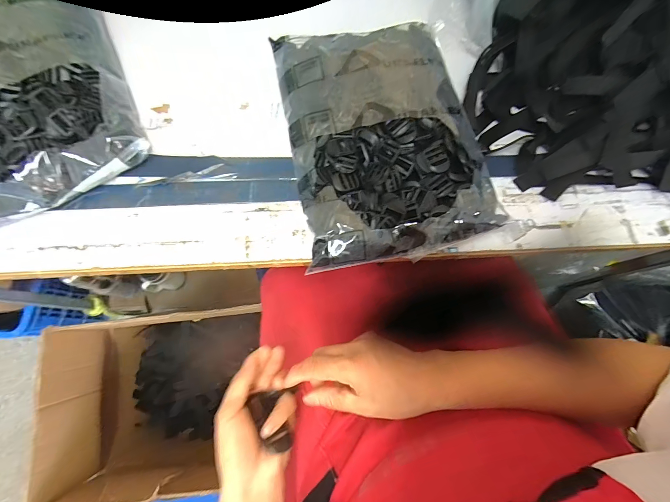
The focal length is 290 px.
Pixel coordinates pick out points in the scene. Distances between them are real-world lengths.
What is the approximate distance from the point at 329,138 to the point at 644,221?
47.0 cm

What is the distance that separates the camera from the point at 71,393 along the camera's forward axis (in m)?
0.62

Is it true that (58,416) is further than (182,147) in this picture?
Yes

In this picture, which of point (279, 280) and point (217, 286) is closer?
point (279, 280)

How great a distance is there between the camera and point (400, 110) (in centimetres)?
40.2

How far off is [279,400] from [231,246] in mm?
211

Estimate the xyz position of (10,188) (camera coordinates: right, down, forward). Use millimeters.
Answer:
(-432, -83, 385)

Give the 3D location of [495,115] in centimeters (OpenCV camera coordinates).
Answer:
(26.4, -22.4, 47.6)

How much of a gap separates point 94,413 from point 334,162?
78.9 centimetres

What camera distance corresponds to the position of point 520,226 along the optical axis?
419mm

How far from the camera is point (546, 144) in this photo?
0.44m

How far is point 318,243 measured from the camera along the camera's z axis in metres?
0.38

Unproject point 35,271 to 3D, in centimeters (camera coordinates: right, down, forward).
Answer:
(-41.3, 2.8, 39.8)

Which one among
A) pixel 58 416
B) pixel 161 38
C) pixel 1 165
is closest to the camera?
pixel 1 165

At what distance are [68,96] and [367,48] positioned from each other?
43.5cm

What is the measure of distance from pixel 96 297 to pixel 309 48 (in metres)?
0.94

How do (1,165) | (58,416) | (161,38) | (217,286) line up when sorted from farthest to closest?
(217,286) > (58,416) > (161,38) > (1,165)

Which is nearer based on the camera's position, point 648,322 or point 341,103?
point 341,103

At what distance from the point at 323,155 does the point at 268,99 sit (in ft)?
0.52

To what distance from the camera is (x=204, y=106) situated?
1.544 feet

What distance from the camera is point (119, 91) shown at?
0.44 meters

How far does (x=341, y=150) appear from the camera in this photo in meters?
0.40

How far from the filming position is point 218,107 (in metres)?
0.47
